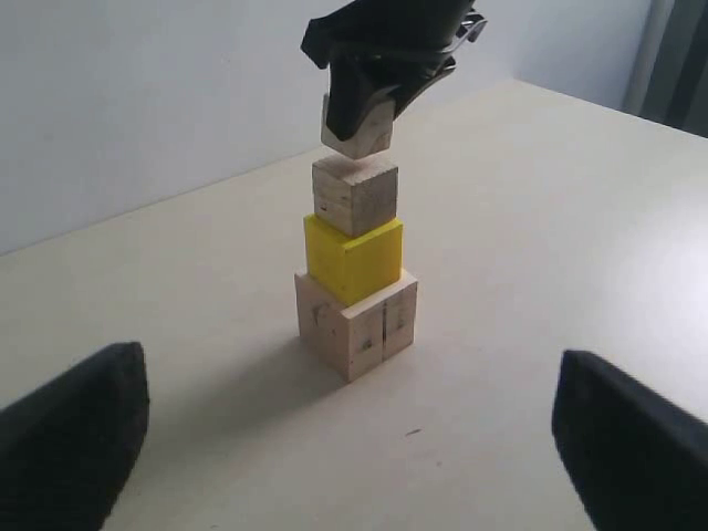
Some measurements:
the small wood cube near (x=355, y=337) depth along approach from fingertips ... 29.9 cm
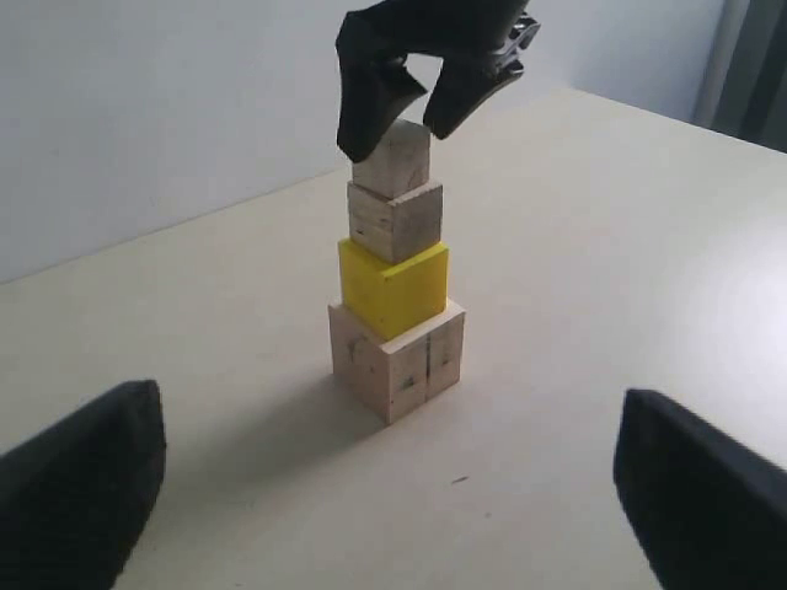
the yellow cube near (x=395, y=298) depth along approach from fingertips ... 29.7 cm
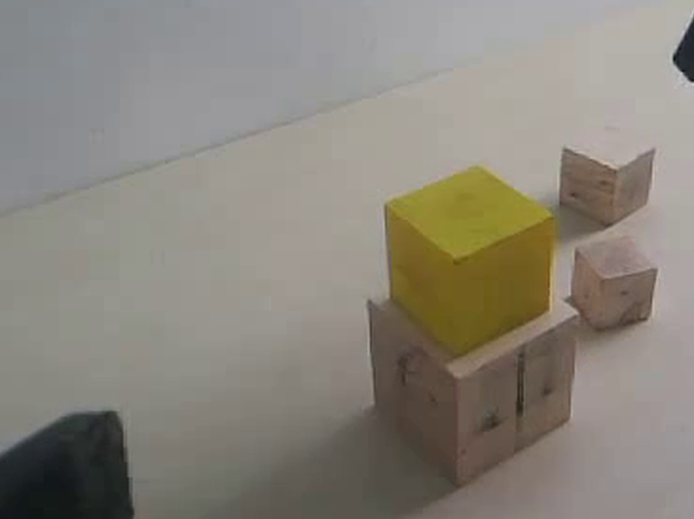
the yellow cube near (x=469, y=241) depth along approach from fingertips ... 29.9 cm
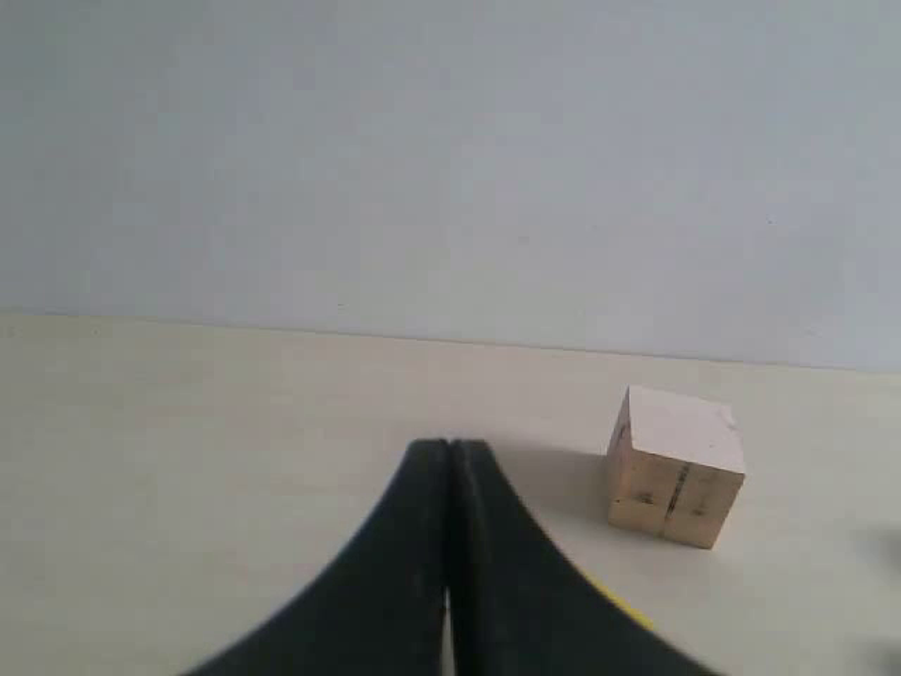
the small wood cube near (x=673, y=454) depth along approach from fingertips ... 32.2 cm
